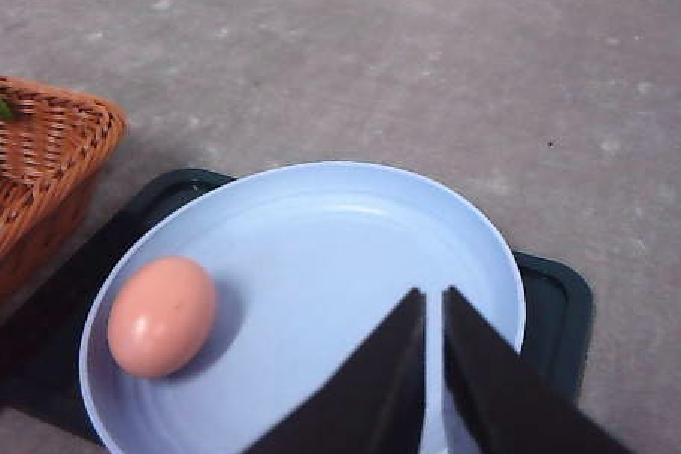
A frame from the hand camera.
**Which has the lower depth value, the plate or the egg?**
the egg

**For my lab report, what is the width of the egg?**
4.3 cm

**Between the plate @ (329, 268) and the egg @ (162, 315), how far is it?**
9.3 cm

